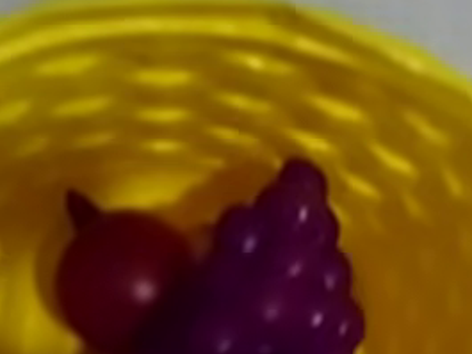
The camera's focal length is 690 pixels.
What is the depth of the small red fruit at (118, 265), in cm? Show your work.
Physical size ≈ 5.2 cm
Opposite edges: (93, 347), (135, 211)
Size in the image = √((135 - 93)² + (347 - 211)²) = 142 px
Distance from the camera = focal length · physical size / size in the image = 690 · 5.2 / 142 = 25.3 cm
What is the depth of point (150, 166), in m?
0.256
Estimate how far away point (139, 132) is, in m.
0.242
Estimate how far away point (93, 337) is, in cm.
24.7
